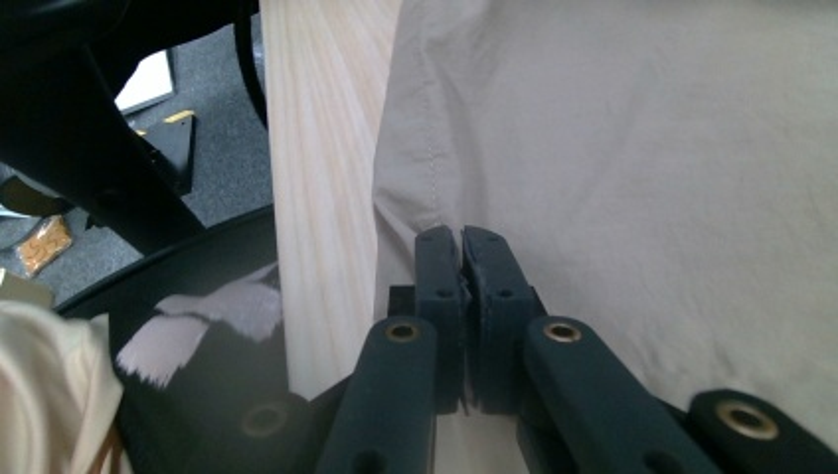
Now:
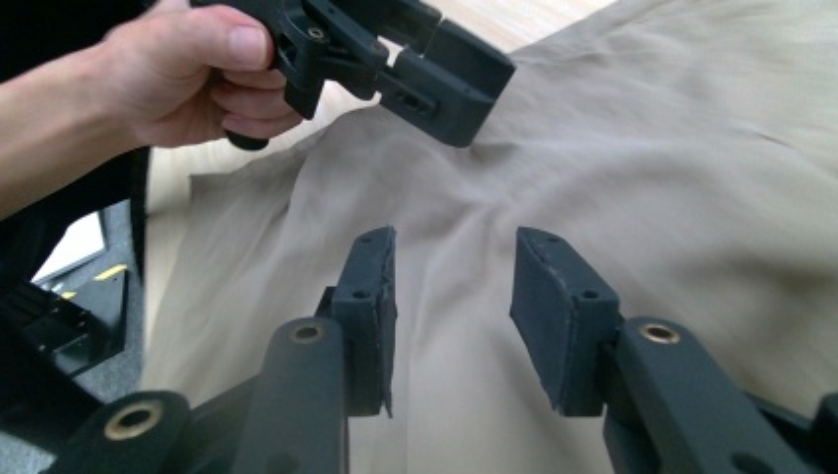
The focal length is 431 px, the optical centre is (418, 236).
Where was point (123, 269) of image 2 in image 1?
[190, 115]
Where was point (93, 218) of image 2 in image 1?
[162, 60]
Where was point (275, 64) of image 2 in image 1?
out of view
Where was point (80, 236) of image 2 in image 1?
[149, 76]
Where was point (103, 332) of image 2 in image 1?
[173, 173]
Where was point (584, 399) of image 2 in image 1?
on the gripper
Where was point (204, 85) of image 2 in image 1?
out of view
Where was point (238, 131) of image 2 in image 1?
out of view
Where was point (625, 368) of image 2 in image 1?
on the gripper
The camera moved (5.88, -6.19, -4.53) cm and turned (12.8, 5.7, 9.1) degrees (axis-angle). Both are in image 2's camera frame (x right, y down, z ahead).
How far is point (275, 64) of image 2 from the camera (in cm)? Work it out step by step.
Match in image 1: out of view, so can't triangulate
Depth ≈ 16.7 cm
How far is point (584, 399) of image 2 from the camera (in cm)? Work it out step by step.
Match in image 1: it moves with the camera, so can't triangulate
Depth ≈ 8.0 cm
